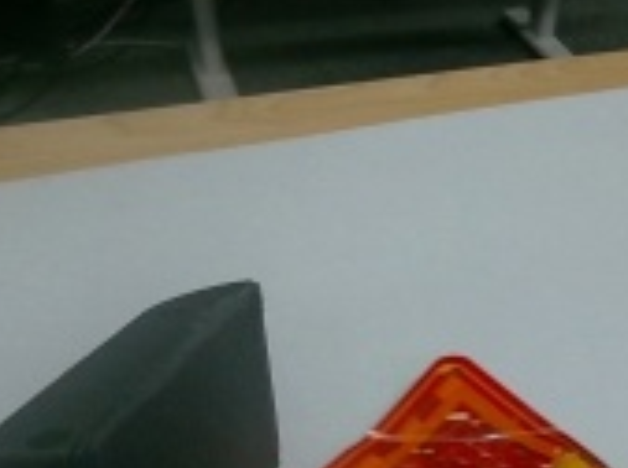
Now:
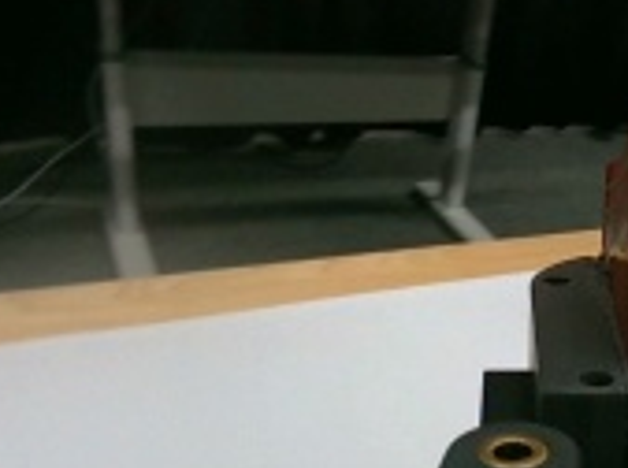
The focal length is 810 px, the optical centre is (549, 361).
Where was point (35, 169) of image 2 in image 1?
[117, 8]
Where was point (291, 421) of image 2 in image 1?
[413, 248]
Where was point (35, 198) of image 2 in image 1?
[120, 39]
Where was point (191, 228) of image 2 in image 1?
[274, 66]
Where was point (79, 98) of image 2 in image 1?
out of view
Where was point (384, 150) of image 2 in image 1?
out of view
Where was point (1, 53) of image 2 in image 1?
out of view
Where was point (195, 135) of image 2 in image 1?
out of view
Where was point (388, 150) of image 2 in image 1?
out of view
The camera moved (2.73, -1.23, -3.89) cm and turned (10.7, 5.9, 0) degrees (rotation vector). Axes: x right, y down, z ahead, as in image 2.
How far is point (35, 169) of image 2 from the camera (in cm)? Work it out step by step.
Match in image 1: (117, 8)
Lens distortion: small
Without the rotation = (117, 8) rotated by (-10.7, -5.9, 0) degrees = (35, 161)
Disparity in y = 161 - 169 = -8 px, too small to triangulate
Depth by eye ≈ 178.2 cm
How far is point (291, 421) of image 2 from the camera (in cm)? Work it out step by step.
Match in image 1: (413, 248)
Lens distortion: small
Without the rotation = (413, 248) rotated by (-10.7, -5.9, 0) degrees = (327, 399)
Disparity in x = 327 - 291 = 36 px
Pixels from centre = 327 - 549 = -222 px
Depth = (focal length * move right - pixels from centre * move ahead) / disparity = (810 * 2.73 - (-222) * (-3.89)) / 36 = (2211.3 - 863.58) / 36 = 1347.72 / 36 = 37.4 cm
